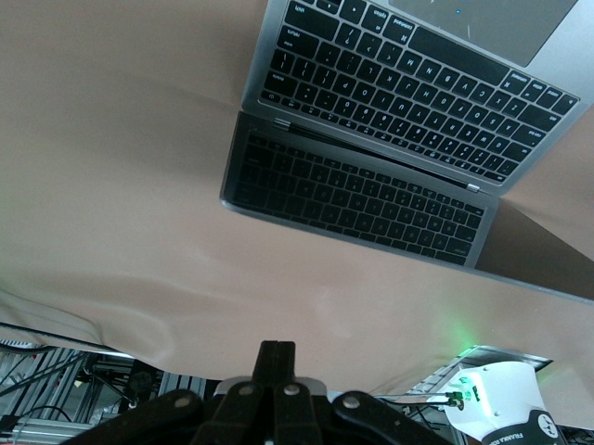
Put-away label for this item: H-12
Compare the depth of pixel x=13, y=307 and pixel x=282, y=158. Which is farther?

Ranking pixel x=13, y=307 and pixel x=282, y=158 by depth, the farther comes out as pixel x=13, y=307.

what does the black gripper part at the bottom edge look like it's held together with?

It looks like metal screws or bolts.

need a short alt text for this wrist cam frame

Open laptop on a pale tabletop, seen upside down

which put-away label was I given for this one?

H-12

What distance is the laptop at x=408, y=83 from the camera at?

The laptop at x=408, y=83 sits 12.5 inches from the camera.

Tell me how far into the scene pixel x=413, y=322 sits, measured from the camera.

Seen from the camera, pixel x=413, y=322 lies at a depth of 23.2 inches.

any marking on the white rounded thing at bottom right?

Dark band with small white lettering

